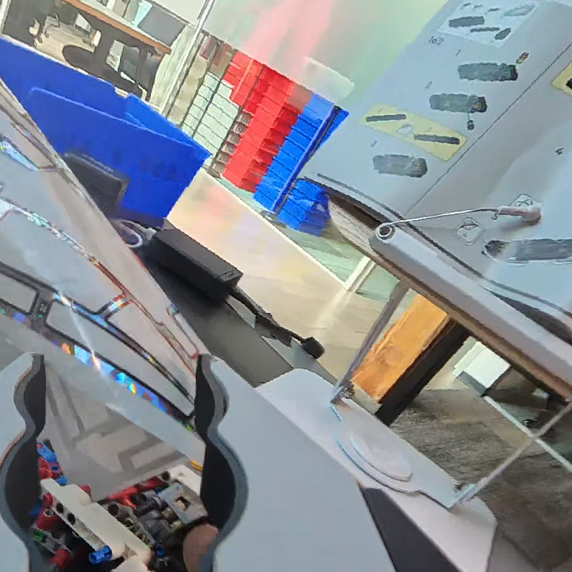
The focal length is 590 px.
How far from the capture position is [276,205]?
5.315 m

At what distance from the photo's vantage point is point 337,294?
421.1 cm

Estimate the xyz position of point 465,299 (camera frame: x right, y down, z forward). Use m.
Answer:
(0.115, 0.016, 0.460)

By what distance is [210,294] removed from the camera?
67.3cm

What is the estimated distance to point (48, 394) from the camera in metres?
0.143

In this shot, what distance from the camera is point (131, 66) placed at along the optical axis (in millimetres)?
4040

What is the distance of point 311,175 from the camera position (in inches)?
21.13

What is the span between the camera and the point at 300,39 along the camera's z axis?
5.122 m

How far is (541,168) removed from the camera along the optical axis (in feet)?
1.630

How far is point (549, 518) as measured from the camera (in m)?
2.796
